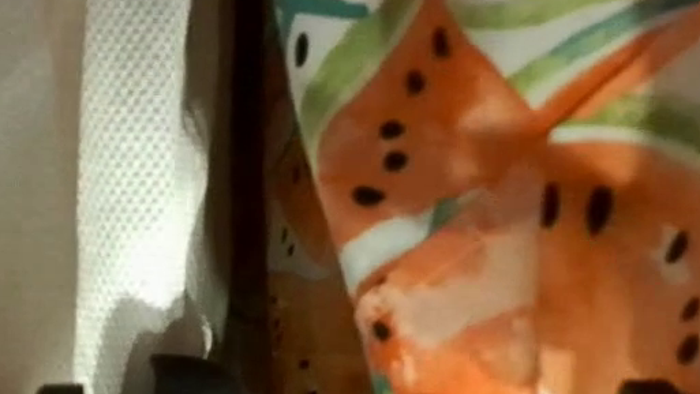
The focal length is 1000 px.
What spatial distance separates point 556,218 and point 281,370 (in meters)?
0.182

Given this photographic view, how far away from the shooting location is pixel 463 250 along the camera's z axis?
19.5 centimetres

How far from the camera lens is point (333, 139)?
0.212 meters

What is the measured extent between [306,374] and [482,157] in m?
0.168

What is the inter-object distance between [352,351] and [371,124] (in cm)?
13.1

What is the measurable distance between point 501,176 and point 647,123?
0.084ft

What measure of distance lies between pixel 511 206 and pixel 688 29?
0.133 ft

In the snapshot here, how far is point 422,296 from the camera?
20.0cm

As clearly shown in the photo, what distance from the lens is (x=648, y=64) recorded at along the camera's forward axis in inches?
7.42

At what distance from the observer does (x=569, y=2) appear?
18.7 cm

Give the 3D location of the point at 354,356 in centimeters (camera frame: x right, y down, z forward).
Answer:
(0.1, 5.1, 32.1)

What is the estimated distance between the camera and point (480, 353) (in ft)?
0.645

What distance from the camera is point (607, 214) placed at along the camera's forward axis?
19.5 cm

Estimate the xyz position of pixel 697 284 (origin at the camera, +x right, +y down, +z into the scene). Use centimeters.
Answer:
(5.6, 1.5, 17.9)

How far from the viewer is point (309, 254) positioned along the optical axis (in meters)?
0.335

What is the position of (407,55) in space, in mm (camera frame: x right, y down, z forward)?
(10, -27, 203)

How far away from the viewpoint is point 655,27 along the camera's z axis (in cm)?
18.7
